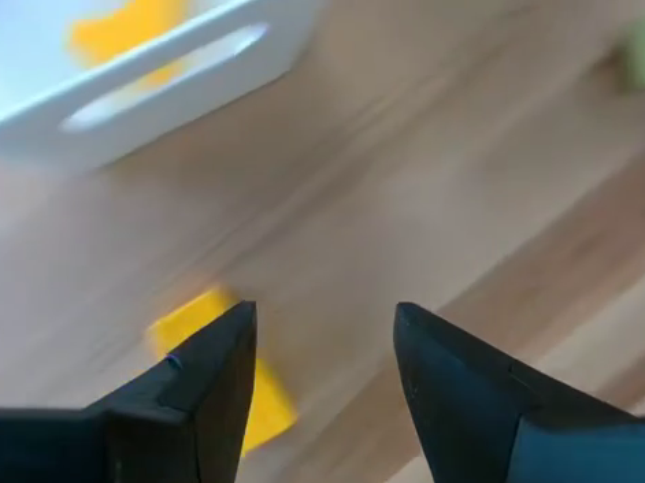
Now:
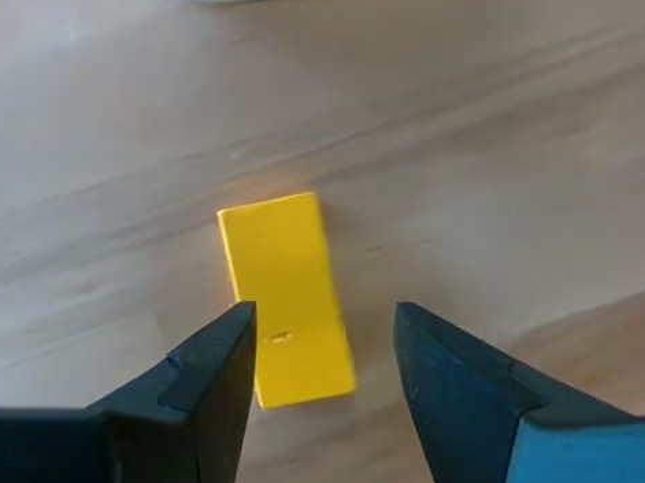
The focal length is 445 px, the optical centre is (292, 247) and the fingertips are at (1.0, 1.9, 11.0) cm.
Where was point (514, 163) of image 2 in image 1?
[368, 204]
